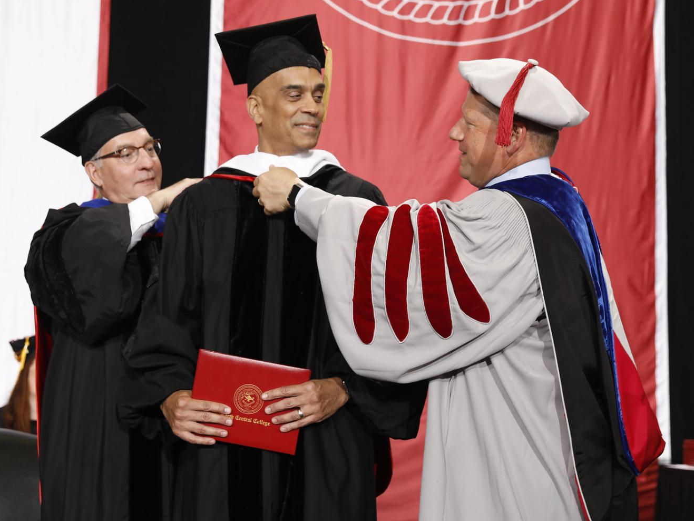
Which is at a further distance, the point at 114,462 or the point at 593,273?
the point at 114,462

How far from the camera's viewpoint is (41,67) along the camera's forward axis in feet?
16.9

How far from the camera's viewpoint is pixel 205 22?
522 cm

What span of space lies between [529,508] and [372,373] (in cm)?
44

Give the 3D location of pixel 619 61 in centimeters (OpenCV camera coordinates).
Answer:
(151, -110, 524)

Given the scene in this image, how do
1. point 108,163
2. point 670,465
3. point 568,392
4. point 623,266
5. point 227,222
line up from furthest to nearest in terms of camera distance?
1. point 623,266
2. point 670,465
3. point 108,163
4. point 227,222
5. point 568,392

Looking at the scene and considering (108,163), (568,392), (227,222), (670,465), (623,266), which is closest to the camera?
(568,392)

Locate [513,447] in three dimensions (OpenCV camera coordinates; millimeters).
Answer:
(362, 408, 2043)

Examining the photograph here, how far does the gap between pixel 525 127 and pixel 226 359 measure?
0.88 m

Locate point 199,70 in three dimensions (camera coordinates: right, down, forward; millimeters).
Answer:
(-824, -1061, 5179)

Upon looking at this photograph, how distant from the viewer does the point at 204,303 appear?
94.7 inches

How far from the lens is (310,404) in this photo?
7.26 feet

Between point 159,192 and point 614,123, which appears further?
point 614,123

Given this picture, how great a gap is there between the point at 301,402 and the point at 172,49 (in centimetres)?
346

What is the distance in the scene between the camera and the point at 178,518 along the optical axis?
2374 millimetres

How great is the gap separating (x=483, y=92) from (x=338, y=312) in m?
0.61

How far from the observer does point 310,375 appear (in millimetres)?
2348

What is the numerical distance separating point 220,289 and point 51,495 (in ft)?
3.14

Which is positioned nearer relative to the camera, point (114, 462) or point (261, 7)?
point (114, 462)

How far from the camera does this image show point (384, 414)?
2.30 metres

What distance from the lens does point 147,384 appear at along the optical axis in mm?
2334

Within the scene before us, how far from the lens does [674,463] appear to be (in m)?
5.06

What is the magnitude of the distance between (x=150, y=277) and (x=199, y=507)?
2.66ft
